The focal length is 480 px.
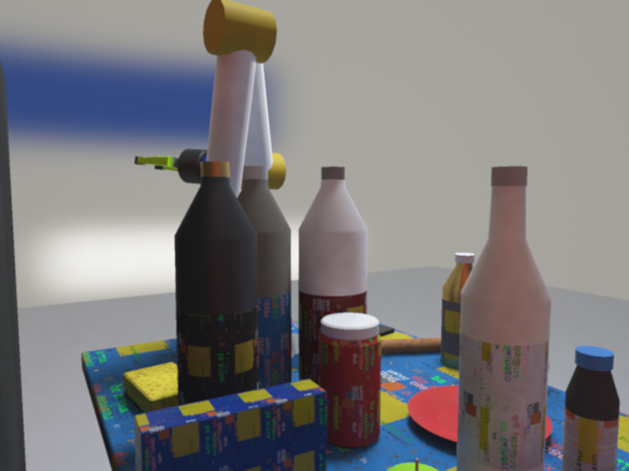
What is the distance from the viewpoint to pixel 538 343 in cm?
40.3

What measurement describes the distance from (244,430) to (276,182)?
0.620 meters

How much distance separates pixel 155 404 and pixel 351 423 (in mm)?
239

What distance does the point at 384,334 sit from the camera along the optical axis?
934 mm

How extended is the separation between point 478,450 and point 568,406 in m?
0.093

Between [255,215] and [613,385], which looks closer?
[613,385]

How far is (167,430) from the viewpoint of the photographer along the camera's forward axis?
385mm

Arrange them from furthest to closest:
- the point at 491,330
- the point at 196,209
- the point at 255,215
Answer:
1. the point at 255,215
2. the point at 196,209
3. the point at 491,330

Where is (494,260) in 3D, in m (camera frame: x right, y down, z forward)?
(0.157, 0.022, 0.415)

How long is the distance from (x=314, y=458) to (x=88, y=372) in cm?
45.6

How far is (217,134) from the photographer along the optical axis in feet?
2.387

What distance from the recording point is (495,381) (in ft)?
1.336

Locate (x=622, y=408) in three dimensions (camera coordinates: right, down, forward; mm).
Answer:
(1484, 836, 2299)

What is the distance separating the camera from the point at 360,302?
0.589 m

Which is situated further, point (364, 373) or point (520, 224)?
point (364, 373)

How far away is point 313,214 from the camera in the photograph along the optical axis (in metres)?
0.585

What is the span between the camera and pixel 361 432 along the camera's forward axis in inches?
20.21

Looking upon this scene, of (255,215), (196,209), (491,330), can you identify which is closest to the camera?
(491,330)

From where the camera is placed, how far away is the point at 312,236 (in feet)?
1.885

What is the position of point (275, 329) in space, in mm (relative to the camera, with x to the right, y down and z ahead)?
(-47, 113, 573)

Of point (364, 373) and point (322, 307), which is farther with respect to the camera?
point (322, 307)

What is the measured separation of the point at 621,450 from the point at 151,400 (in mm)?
532

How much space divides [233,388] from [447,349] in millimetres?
402
